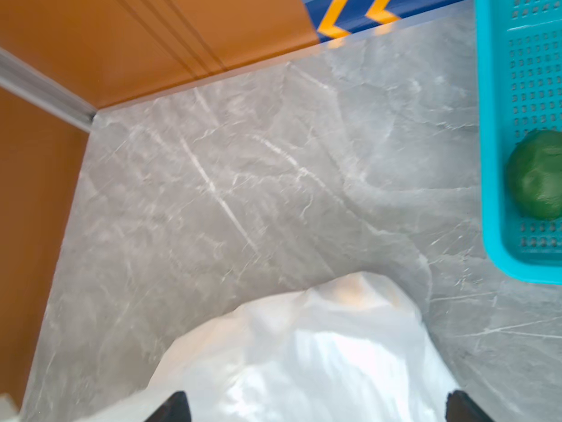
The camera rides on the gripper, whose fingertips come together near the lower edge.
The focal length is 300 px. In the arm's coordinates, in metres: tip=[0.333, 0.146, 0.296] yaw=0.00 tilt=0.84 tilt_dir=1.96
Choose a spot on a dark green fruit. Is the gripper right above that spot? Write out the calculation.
Dark green fruit: pixel (547, 174)
Spot straight below the gripper: (411, 349)
Offset right in the image ≈ 0.142 m
Offset up in the image ≈ 0.150 m
Image right, in the arm's axes = (cos(yaw), sin(yaw)) = (cos(0.00), sin(0.00)) = (1.000, 0.000)
Image up, in the arm's axes = (-sin(yaw), cos(yaw)) = (0.000, 1.000)
Move = offset right * image right + offset up * image up = 0.142 * (1.000, 0.000) + 0.150 * (0.000, 1.000) = (0.142, 0.150) m
Goal = tip + move = (0.333, 0.146) + (0.142, 0.150) = (0.475, 0.296) m
Length of the move = sqrt(0.142^2 + 0.150^2) = 0.207 m
Lined up (within 0.02 m)? 0.207 >= 0.02, so no
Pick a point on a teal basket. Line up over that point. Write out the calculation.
Teal basket: pixel (552, 271)
Spot straight below the gripper: (411, 349)
Offset right in the image ≈ 0.118 m
Offset up in the image ≈ 0.059 m
Image right, in the arm's axes = (cos(yaw), sin(yaw)) = (cos(0.00), sin(0.00)) = (1.000, 0.000)
Image up, in the arm's axes = (-sin(yaw), cos(yaw)) = (0.000, 1.000)
Move = offset right * image right + offset up * image up = 0.118 * (1.000, 0.000) + 0.059 * (0.000, 1.000) = (0.118, 0.059) m
Goal = tip + move = (0.333, 0.146) + (0.118, 0.059) = (0.451, 0.205) m
Length of the move = sqrt(0.118^2 + 0.059^2) = 0.132 m
Already lined up (within 0.02 m)? 0.132 >= 0.02, so no
